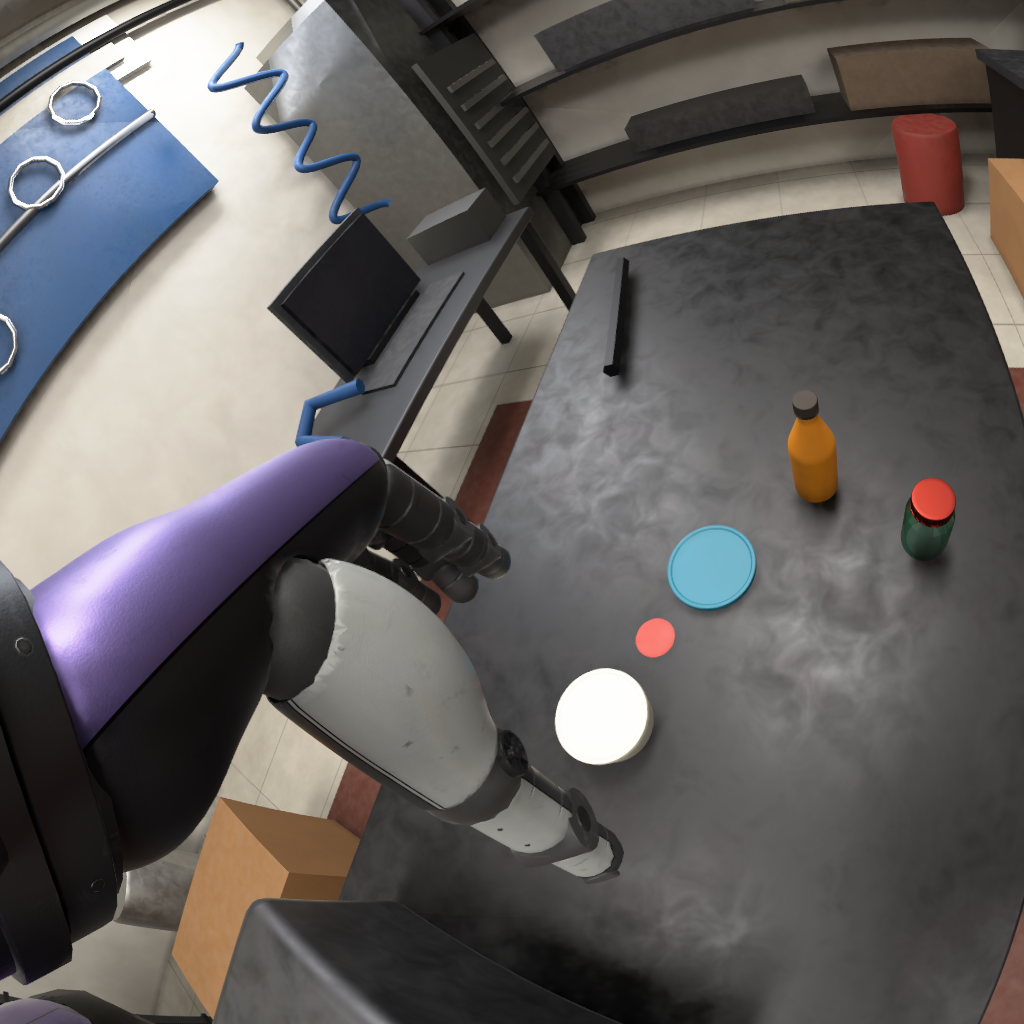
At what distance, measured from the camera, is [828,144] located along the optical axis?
215.8 centimetres

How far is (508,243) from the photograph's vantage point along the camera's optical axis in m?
1.99

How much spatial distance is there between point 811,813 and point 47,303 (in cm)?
288.5

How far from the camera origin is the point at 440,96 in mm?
2024

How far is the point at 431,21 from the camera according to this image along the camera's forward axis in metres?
1.93

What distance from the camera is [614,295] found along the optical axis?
3.519ft

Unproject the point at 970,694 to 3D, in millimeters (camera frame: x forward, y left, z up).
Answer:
(396, -522, -208)

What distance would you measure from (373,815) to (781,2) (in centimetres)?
341.0

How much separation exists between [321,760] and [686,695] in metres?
1.93

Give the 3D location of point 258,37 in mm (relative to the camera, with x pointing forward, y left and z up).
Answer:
(2055, 1665, 3117)

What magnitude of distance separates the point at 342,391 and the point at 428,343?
14.08 inches

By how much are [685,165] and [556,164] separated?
87.0 centimetres

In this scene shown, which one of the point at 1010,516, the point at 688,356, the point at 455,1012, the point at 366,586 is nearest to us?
the point at 366,586

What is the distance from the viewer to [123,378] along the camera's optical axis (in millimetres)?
1897

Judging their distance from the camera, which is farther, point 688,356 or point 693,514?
point 688,356

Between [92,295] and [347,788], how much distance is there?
2.45 m

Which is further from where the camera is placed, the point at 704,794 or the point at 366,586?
the point at 704,794

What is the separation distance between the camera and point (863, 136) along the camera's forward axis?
1.99 metres

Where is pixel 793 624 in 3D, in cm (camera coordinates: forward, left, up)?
(57.3, -35.5, -14.2)

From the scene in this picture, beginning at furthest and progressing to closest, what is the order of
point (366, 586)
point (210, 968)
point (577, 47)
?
1. point (577, 47)
2. point (210, 968)
3. point (366, 586)

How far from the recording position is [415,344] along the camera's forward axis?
1811 millimetres

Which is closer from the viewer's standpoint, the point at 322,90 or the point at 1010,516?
the point at 1010,516

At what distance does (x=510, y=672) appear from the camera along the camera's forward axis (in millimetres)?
767
